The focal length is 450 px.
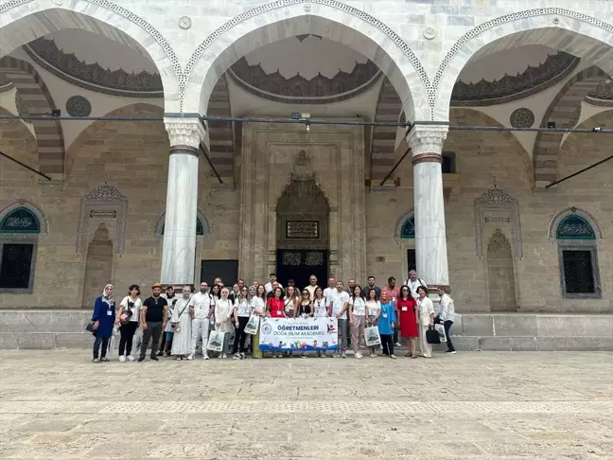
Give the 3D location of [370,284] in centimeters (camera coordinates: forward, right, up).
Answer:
(686, 98, -83)

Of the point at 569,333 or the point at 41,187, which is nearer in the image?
the point at 569,333

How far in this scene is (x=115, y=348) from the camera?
6.76 m

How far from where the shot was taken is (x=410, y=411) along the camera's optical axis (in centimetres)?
330

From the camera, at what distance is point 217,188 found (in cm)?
1219

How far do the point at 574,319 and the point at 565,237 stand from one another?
18.9ft

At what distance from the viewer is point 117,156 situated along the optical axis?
12.2 metres

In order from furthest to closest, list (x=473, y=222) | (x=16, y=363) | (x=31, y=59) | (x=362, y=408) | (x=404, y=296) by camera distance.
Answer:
1. (x=473, y=222)
2. (x=31, y=59)
3. (x=404, y=296)
4. (x=16, y=363)
5. (x=362, y=408)

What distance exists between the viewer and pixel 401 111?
37.8ft

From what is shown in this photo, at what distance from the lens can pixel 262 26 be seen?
25.6 ft

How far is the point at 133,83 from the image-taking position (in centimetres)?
1159

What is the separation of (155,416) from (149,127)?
421 inches

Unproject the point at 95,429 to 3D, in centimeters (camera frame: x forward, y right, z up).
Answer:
(282, -133, -125)

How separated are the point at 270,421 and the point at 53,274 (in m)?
10.6

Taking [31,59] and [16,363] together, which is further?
[31,59]

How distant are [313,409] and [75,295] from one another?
397 inches

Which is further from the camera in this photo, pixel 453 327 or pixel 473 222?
pixel 473 222

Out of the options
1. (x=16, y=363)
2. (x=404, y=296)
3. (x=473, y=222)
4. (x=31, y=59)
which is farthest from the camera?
(x=473, y=222)

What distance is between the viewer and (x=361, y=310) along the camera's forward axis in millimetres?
6586

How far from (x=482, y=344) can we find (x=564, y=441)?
192 inches

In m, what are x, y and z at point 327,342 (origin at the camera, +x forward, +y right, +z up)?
(6.48, 0.31, -1.62)

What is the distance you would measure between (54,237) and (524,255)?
1255cm

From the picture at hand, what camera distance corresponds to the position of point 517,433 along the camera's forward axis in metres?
2.76
